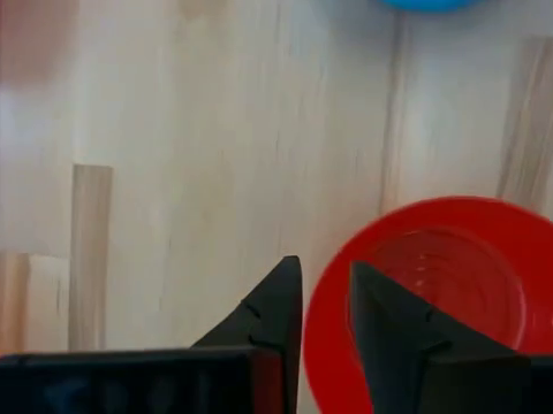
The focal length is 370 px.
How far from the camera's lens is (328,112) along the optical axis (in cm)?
18.4

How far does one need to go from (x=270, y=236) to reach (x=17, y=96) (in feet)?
0.511

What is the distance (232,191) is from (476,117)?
0.125m

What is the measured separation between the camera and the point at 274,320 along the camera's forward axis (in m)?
0.069

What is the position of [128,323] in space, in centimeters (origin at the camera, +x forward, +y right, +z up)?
(20.7, -8.1, -6.4)

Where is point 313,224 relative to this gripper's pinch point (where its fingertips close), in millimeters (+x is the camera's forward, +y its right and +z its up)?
(81, 4, 11)

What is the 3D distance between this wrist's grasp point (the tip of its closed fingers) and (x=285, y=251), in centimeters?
8.5

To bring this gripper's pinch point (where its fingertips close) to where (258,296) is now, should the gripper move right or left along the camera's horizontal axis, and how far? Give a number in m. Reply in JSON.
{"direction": "left", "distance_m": 0.019}

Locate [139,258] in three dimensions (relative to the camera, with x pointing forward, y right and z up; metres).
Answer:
(0.203, -0.073, -0.028)

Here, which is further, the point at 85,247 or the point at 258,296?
the point at 85,247

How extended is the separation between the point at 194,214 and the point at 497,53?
0.169 meters

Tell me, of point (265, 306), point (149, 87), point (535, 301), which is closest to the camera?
point (265, 306)

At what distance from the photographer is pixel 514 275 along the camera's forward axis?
0.563ft

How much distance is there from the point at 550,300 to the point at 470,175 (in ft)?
0.224

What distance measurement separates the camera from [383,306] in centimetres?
7.5

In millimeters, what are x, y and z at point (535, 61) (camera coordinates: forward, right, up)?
(169, 122, 69)

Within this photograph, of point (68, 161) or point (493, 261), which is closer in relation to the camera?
point (493, 261)

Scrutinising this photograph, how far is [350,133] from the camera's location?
7.23 inches

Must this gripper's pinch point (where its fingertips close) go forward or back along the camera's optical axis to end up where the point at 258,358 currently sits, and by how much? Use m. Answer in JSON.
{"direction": "back", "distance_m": 0.068}

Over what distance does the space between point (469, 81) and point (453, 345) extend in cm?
15.6

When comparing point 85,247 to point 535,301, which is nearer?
point 535,301

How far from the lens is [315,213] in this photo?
189mm

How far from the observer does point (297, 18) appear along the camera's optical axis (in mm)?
183

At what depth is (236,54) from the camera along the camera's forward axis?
0.189m

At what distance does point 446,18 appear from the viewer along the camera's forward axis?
0.174 meters

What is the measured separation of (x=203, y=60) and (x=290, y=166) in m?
0.070

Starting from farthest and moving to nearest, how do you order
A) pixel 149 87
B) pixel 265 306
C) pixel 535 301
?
pixel 149 87 → pixel 535 301 → pixel 265 306
